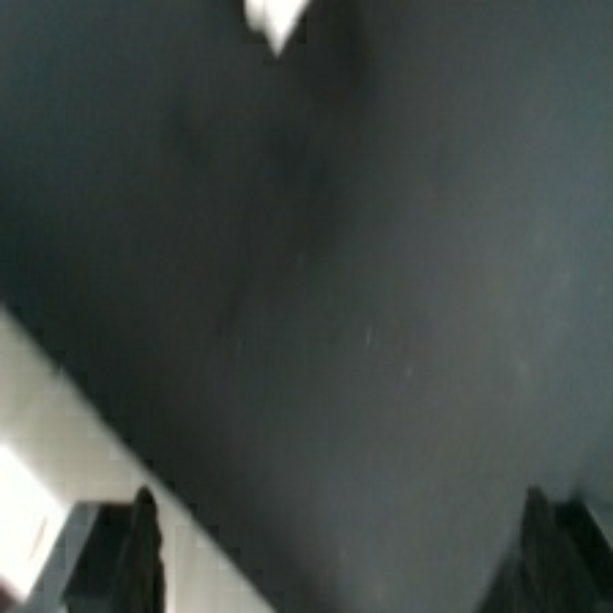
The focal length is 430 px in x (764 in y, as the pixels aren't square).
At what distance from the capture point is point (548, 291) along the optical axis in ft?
0.468

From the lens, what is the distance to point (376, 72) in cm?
12.9

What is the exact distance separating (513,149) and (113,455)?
0.449 feet

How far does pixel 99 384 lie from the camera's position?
0.138 metres

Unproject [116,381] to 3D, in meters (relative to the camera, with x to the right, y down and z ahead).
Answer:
(-0.062, 0.014, 0.138)

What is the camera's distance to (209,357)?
139mm

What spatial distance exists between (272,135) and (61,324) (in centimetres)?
7.3

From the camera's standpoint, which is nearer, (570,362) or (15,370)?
(15,370)

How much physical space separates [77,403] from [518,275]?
0.142 m

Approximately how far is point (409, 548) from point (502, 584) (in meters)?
0.036

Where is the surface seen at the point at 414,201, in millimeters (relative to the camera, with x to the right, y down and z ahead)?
(33, -18, 136)

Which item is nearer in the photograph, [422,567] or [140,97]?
[140,97]

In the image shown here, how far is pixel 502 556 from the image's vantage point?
0.156 meters

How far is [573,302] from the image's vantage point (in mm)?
144

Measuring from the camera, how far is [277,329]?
0.139 m

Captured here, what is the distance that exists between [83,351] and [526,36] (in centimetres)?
14.7

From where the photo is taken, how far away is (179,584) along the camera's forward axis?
13.2cm

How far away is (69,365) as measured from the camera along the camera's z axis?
136 mm

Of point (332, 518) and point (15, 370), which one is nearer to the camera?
point (15, 370)

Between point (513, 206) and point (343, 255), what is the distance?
5.5 centimetres

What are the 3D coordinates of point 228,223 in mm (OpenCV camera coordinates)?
(-25, -14, 133)
